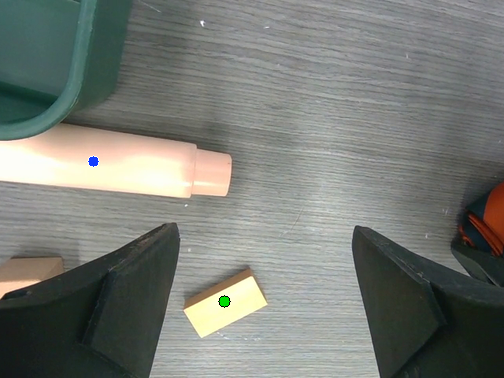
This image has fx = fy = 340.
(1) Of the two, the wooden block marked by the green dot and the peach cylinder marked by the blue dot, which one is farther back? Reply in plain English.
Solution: That would be the wooden block.
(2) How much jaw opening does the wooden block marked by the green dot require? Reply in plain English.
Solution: 27 mm or so.
